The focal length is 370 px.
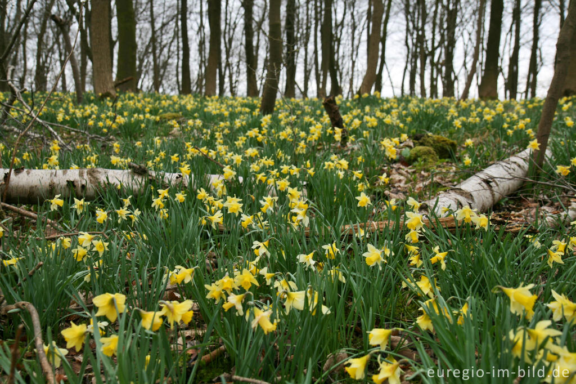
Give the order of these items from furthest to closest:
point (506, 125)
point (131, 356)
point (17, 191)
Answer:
point (506, 125)
point (17, 191)
point (131, 356)

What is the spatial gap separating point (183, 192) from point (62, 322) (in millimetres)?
1291

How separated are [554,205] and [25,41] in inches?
913

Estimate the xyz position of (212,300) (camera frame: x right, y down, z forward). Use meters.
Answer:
(-0.30, 0.43, 1.48)

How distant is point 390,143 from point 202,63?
972 inches

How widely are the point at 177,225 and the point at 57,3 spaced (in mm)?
16548

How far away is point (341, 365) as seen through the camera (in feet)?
4.55

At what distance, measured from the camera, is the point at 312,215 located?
290cm

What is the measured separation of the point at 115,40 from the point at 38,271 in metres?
19.7

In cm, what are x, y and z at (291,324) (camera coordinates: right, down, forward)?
(1, 45, 128)

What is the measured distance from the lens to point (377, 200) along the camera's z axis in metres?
2.48

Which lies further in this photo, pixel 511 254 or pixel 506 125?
pixel 506 125

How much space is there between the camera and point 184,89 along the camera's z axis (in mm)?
14438

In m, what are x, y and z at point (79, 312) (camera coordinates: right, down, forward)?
(-0.88, 0.51, 1.58)

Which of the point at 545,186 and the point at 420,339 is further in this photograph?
the point at 545,186

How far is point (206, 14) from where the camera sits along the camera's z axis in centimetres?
2181

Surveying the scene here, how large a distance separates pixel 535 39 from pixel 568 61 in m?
16.9

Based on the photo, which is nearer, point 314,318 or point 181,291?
point 314,318

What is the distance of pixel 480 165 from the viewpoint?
11.6 ft

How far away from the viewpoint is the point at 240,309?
1265mm

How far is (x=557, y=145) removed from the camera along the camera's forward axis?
3.63 metres

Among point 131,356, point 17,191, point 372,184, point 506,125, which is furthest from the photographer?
point 506,125

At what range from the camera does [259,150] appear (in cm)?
462
